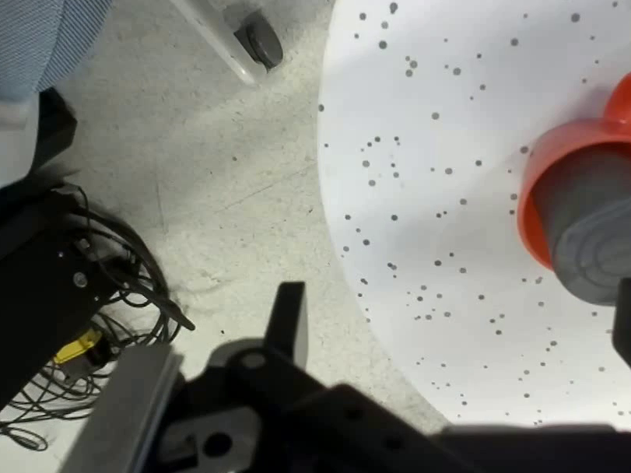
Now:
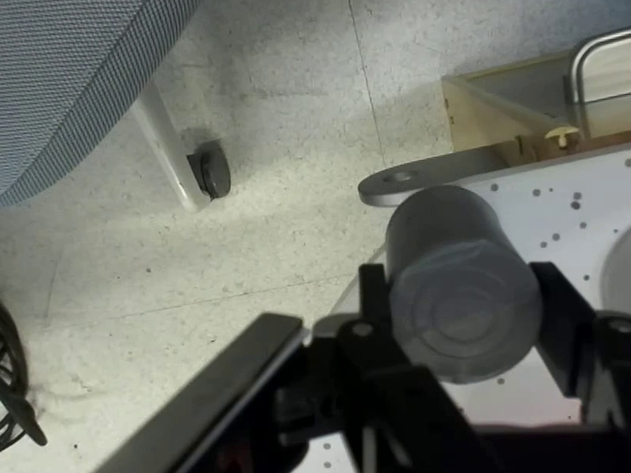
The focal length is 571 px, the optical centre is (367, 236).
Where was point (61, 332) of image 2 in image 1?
[179, 235]
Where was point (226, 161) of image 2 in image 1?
[271, 29]
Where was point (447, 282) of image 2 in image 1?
moved
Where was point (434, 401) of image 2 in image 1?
on the gripper
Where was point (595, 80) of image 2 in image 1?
out of view
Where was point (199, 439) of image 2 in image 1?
on the gripper
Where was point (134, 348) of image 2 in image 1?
[244, 235]
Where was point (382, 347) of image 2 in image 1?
on the gripper
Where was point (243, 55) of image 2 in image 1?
out of view
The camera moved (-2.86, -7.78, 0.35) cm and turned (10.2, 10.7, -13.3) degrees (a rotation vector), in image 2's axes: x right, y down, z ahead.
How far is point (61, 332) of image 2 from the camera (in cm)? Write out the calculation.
Match in image 1: (179, 235)
Lens distortion: small
With the camera's turn undone = (179, 235) rotated by (-10.2, -10.7, 13.3) degrees = (43, 280)
Shift in y = 280 - 332 = -52 px
Pixels from centre = 280 - 236 = 44 px
Depth = (focal length * move down - pixels from centre * move ahead) / shift = (571 * (-7.78) - 44 * 0.35) / (-52) = (-4442.38 - 15.4) / (-52) = -4457.78 / (-52) = 85.7 cm
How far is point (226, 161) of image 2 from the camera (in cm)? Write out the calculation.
Match in image 1: (271, 29)
Lens distortion: small
With the camera's turn undone = (271, 29) rotated by (-10.2, -10.7, 13.3) degrees = (204, 103)
Shift in y = 103 - 161 = -58 px
Pixels from centre = 103 - 236 = -133 px
Depth = (focal length * move down - pixels from centre * move ahead) / shift = (571 * (-7.78) - (-133) * 0.35) / (-58) = (-4442.38 - (-46.55)) / (-58) = -4395.83 / (-58) = 75.8 cm
